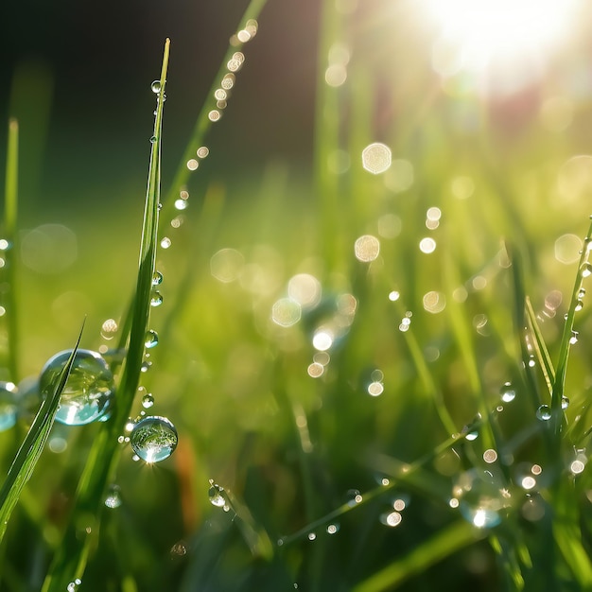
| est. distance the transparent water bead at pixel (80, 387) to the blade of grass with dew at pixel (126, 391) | 0.8 cm. |
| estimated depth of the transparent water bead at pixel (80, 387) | 9.3 cm. |
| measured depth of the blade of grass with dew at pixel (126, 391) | 8.6 cm. |
